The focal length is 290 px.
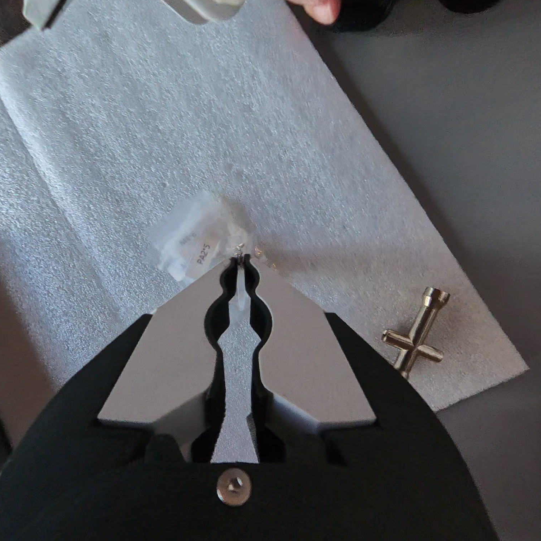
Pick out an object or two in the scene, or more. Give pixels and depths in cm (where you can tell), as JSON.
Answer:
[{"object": "metal cross-shaped wrench", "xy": [415, 332], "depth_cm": 14.4}, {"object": "small clear plastic bag", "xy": [197, 239]}, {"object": "white foam sheet", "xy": [122, 127], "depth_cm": 17.0}, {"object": "grey table", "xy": [476, 164], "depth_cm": 15.6}]

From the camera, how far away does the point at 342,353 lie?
0.269 feet

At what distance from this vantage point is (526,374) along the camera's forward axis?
0.486 ft

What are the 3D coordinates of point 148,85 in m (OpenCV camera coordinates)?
(-0.073, -0.107, 0.170)

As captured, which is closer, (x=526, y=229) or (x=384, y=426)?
(x=384, y=426)

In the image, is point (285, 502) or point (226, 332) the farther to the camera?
point (226, 332)

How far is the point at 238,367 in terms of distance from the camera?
15.7 cm

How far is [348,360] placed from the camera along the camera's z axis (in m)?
0.080

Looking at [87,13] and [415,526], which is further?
[87,13]

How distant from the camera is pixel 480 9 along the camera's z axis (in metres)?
0.160

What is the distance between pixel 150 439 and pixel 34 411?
17.1cm

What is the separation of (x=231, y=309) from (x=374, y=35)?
0.162 meters

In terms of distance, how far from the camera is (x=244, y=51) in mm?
165

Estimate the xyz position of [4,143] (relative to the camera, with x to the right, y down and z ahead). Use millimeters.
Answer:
(-174, -81, 176)

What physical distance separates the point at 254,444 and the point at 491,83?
0.716 ft

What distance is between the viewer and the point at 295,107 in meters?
0.162

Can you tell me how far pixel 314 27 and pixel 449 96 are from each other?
79 mm

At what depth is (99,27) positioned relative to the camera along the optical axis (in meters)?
0.174
